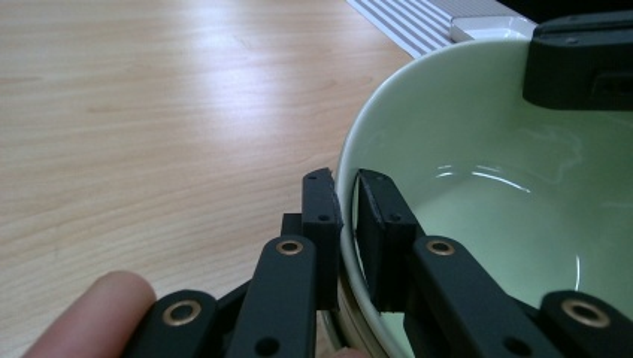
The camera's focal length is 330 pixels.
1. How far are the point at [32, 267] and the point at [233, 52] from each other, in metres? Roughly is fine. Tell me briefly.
The real-world distance between the point at [32, 267] and the point at [233, 52] is approximately 0.25 m.
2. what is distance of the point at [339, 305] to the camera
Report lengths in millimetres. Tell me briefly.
In camera coordinates, the point at [339, 305] has a depth of 82 mm.
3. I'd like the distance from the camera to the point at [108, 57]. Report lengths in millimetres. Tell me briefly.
The point at [108, 57] lies at roughly 298 mm from the camera.
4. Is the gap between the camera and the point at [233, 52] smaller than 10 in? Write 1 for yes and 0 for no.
0
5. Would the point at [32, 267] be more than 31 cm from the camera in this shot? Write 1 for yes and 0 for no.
0
